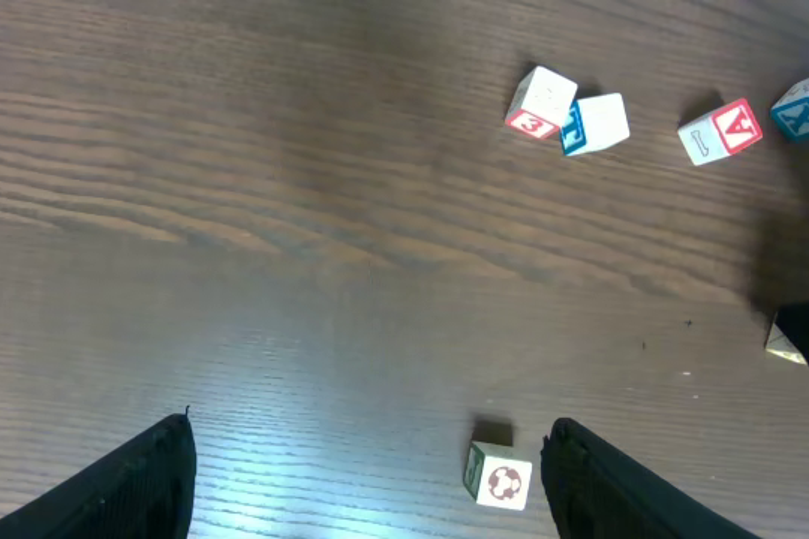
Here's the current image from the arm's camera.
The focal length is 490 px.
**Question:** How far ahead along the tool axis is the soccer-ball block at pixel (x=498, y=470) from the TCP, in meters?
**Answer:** 0.136

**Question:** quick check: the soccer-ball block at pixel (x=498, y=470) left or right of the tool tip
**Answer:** right

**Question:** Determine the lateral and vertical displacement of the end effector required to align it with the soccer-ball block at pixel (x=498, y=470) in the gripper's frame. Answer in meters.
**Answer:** right by 0.076 / down by 0.162

